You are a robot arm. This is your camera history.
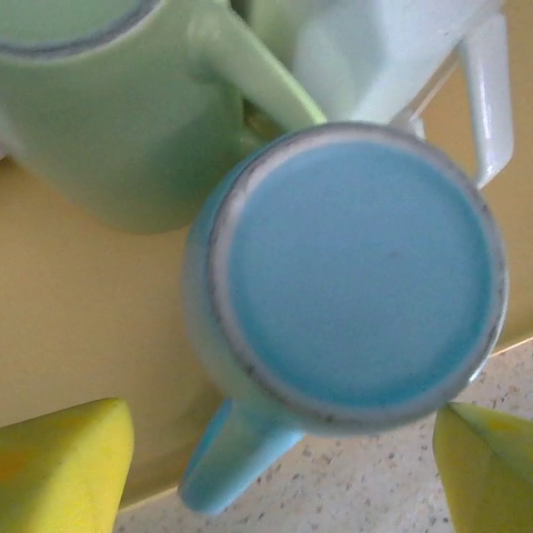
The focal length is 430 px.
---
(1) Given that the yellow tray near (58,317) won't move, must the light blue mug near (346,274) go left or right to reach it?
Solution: Left.
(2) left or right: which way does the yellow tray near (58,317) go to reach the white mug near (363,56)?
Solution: Right.
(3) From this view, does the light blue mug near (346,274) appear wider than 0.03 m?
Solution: Yes.
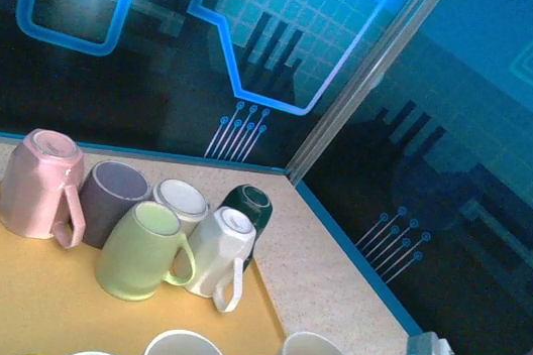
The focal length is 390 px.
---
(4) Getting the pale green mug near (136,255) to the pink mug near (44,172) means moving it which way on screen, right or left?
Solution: Left.
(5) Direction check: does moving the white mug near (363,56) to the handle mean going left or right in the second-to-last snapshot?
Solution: Left.
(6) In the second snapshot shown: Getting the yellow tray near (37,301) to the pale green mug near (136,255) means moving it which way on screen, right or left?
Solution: Right.
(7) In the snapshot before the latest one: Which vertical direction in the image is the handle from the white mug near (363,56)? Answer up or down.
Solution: Down.
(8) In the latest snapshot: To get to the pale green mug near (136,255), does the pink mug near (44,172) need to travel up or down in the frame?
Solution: Down.
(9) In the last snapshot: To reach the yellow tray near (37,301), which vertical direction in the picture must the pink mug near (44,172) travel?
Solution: Down.
